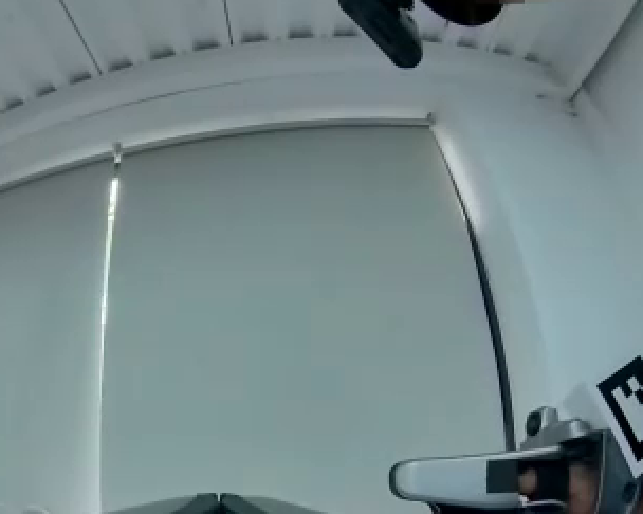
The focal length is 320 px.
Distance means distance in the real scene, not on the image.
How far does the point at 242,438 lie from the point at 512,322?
1.231 meters

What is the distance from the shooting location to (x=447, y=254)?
59.91 inches

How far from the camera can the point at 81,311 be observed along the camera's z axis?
3.769 ft

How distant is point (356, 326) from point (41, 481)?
1.534m

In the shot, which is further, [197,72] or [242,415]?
[197,72]

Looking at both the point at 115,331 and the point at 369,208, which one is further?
the point at 369,208

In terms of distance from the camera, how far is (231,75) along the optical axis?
1544mm

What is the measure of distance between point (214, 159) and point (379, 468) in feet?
5.212

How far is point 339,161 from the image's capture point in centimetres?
166.6

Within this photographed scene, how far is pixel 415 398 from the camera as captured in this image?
1.215 metres

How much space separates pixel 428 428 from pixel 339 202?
1.036m

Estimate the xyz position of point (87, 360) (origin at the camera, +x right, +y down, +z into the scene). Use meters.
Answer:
(-0.974, 0.413, 1.058)

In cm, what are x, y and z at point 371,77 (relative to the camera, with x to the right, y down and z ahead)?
(29.1, -93.1, 169.4)

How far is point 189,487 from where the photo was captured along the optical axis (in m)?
0.917

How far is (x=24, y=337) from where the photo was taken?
1.043 meters

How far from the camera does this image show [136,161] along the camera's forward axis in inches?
61.06

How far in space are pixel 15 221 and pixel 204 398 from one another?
5.023 ft

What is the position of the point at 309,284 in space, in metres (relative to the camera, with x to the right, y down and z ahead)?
(-0.045, 0.112, 1.350)

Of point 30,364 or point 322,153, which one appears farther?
point 322,153

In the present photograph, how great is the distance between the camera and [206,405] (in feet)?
3.506

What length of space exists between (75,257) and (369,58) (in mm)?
1779
